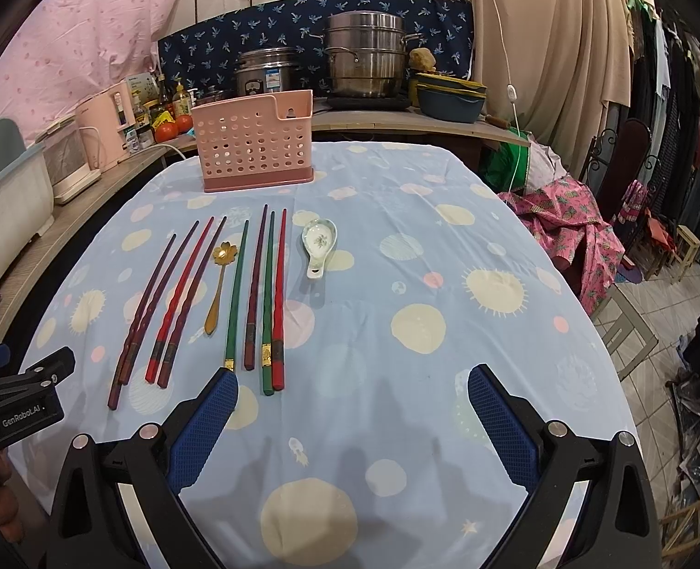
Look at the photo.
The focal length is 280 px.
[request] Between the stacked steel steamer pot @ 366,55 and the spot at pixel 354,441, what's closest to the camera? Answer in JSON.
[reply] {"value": "spot at pixel 354,441"}
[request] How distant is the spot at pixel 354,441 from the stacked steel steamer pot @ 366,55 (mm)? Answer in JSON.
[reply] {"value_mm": 959}
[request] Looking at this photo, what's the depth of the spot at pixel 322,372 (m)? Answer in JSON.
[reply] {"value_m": 0.194}
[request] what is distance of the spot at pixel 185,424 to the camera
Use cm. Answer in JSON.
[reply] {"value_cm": 6.8}
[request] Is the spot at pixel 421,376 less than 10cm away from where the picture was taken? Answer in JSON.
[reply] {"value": false}
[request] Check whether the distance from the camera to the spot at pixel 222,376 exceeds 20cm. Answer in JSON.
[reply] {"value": false}
